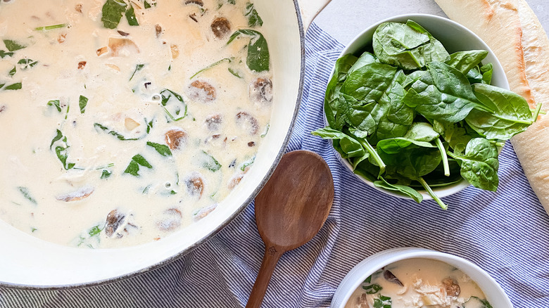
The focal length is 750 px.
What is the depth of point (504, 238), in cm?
67.5
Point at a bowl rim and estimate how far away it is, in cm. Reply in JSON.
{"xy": [355, 48], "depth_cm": 62.9}
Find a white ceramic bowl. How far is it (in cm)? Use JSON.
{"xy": [452, 45], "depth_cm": 64.0}
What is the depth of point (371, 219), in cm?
66.1
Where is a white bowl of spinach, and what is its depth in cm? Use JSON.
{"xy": [422, 109], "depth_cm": 58.8}
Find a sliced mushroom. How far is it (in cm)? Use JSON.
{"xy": [76, 195], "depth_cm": 58.2}
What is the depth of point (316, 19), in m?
0.676
